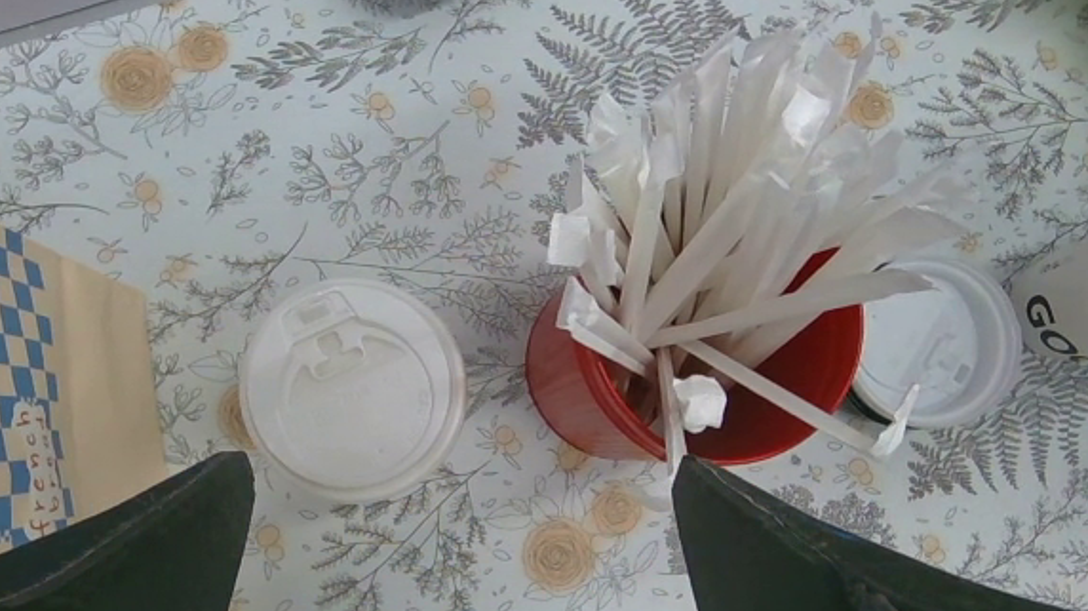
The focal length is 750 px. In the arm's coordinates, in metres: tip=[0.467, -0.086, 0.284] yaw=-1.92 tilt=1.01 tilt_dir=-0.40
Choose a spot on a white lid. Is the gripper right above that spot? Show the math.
White lid: pixel (352, 375)
Spot straight below the gripper: (432, 480)
Error right in the picture ≈ -0.033 m
Error up in the picture ≈ 0.039 m
Picture right, in the arm's axes = (cos(yaw), sin(yaw)) = (cos(-1.92), sin(-1.92)) = (-0.342, -0.940)
Picture up, in the arm's axes = (-sin(yaw), cos(yaw)) = (0.940, -0.342)
Move = error right × picture right + error up × picture up = -0.033 × (-0.342, -0.940) + 0.039 × (0.940, -0.342) = (0.048, 0.018) m
Target = tip + move = (0.467, -0.086) + (0.048, 0.018) = (0.515, -0.068) m
Distance to move = √(0.048² + 0.018²) = 0.051 m
Lined up (within 0.02 m)? 0.051 ≥ 0.02, so no
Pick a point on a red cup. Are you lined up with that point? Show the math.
Red cup: pixel (765, 434)
Spot straight below the gripper: (432, 480)
Error right in the picture ≈ 0.123 m
Error up in the picture ≈ 0.017 m
Picture right, in the arm's axes = (cos(yaw), sin(yaw)) = (cos(-1.92), sin(-1.92)) = (-0.342, -0.940)
Picture up, in the arm's axes = (-sin(yaw), cos(yaw)) = (0.940, -0.342)
Move = error right × picture right + error up × picture up = 0.123 × (-0.342, -0.940) + 0.017 × (0.940, -0.342) = (-0.026, -0.121) m
Target = tip + move = (0.467, -0.086) + (-0.026, -0.121) = (0.441, -0.207) m
Distance to move = √((-0.026)² + (-0.121)²) = 0.124 m
Lined up (within 0.02 m)? 0.124 ≥ 0.02, so no
